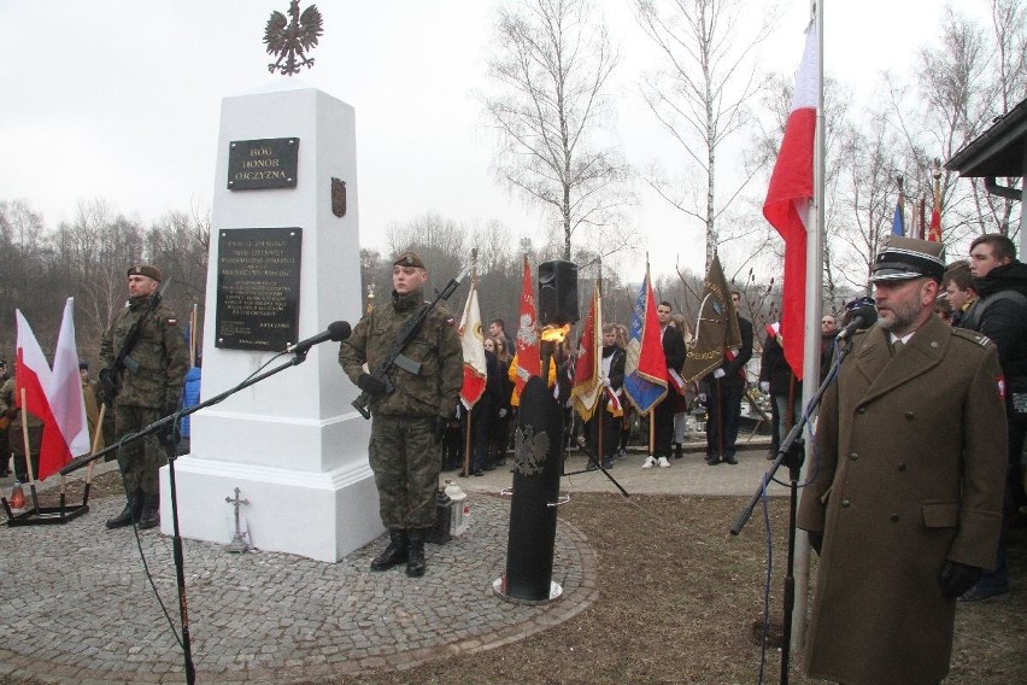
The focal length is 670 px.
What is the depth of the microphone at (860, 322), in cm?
294.7
